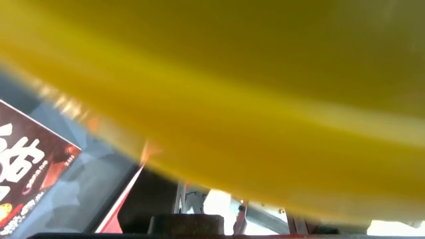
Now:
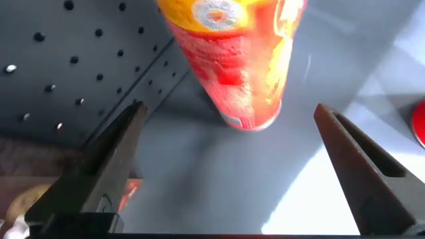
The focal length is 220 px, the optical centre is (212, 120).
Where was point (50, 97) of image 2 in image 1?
out of view
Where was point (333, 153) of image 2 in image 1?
on the gripper
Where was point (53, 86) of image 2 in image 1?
out of view
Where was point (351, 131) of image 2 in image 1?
on the gripper
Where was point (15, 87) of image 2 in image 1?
out of view
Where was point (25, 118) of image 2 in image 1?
out of view
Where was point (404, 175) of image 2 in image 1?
on the gripper
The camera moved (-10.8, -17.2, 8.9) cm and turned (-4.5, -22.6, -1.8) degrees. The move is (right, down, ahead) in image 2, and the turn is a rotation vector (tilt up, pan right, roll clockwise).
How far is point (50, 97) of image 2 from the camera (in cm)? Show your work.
In image 1: out of view, so can't triangulate
Depth: about 15.4 cm
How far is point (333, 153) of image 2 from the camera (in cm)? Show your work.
In image 1: it moves with the camera, so can't triangulate
Depth: about 10.1 cm
